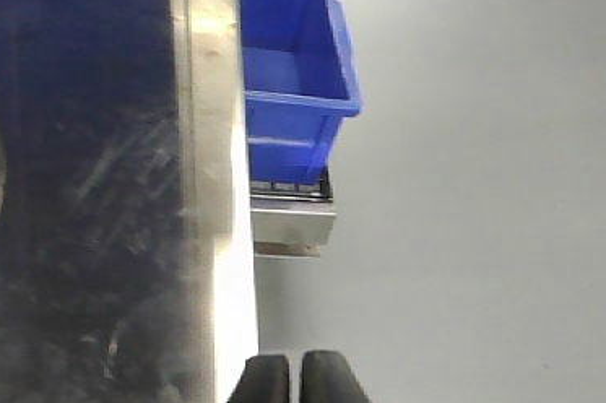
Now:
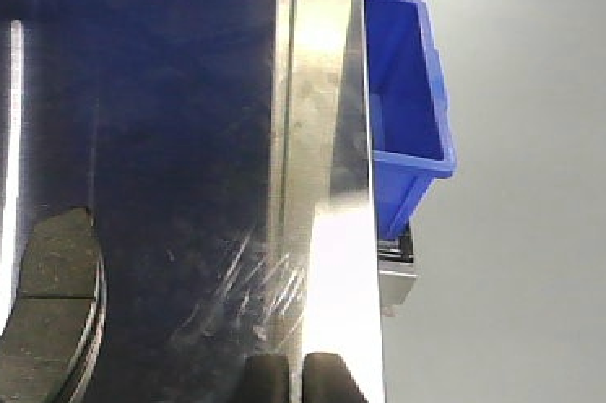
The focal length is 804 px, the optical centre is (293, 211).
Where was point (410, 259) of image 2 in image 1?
[329, 200]
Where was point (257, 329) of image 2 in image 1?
[139, 178]
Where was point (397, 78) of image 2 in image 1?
[306, 34]
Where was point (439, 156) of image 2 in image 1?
[345, 97]
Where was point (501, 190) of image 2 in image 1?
[415, 139]
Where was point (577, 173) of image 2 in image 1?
[485, 118]
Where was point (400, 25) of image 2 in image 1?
out of view
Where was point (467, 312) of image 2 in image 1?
[388, 251]
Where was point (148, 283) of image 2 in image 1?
[41, 149]
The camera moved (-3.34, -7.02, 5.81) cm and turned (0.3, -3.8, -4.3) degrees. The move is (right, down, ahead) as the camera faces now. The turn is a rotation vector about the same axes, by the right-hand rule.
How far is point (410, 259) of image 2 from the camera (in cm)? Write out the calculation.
Same point in image 1: (329, 200)
Lens distortion: small
Corrected for the turn = (329, 200) rotated by (-0.3, 3.8, 4.3) degrees = (383, 209)
Shift in y = 209 - 259 = -50 px
Pixels from centre = 209 - 211 = -2 px
Depth = (focal length * move down - pixels from centre * move ahead) / shift = (804 * (-7.02) - (-2) * 5.81) / (-50) = (-5644.08 - (-11.62)) / (-50) = -5632.46 / (-50) = 112.6 cm
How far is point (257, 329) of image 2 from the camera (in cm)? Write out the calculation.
Same point in image 1: (139, 178)
Lens distortion: small
Corrected for the turn = (139, 178) rotated by (-0.3, 3.8, 4.3) degrees = (196, 173)
Shift in y = 173 - 329 = -156 px
Pixels from centre = 173 - 211 = -38 px
Depth = (focal length * move down - pixels from centre * move ahead) / shift = (804 * (-7.02) - (-38) * 5.81) / (-156) = (-5644.08 - (-220.78)) / (-156) = -5423.3 / (-156) = 34.8 cm
